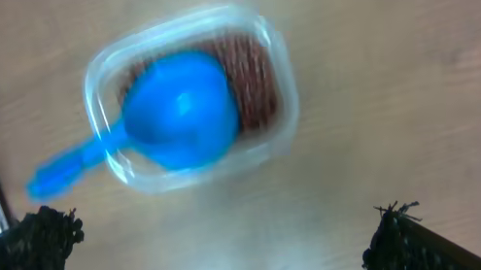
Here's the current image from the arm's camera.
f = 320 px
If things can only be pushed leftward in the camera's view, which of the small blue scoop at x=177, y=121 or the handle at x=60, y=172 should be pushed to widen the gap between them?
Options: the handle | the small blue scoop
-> the handle
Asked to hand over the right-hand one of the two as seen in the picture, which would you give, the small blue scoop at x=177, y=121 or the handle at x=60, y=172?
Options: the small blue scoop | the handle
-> the small blue scoop
